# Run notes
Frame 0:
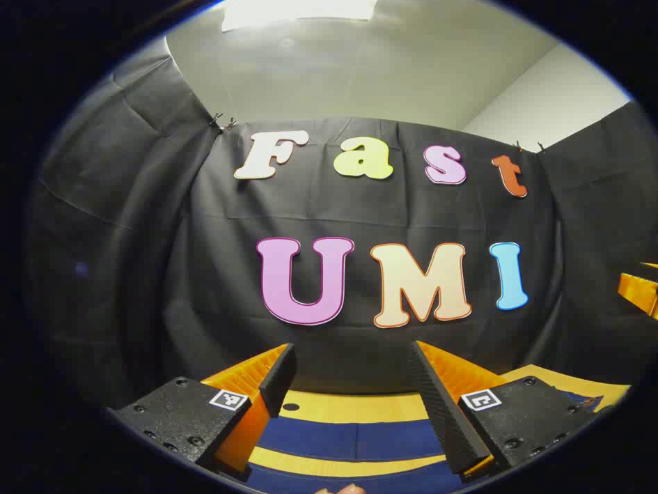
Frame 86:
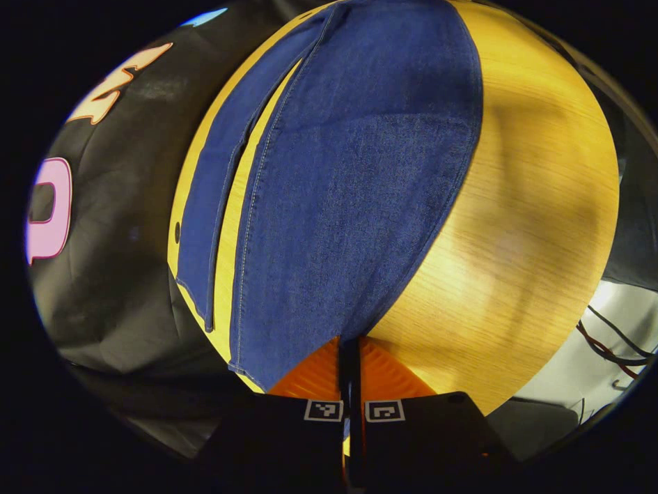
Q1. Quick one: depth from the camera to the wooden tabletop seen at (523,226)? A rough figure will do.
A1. Close to 8 centimetres.

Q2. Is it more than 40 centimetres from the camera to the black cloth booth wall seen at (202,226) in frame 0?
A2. Yes

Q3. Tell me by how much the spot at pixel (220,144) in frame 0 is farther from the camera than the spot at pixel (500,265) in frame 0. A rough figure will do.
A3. 28 centimetres farther.

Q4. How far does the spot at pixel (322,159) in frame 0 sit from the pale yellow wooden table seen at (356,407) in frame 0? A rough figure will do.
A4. Just about 101 centimetres.

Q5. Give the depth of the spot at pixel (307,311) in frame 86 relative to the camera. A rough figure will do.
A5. 17 centimetres or so.

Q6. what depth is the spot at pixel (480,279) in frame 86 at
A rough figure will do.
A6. It's about 9 centimetres away.

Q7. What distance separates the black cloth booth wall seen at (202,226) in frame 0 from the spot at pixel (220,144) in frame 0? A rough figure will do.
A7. The distance is about 51 centimetres.

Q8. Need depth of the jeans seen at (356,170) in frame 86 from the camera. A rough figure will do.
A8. Its depth is about 14 centimetres.

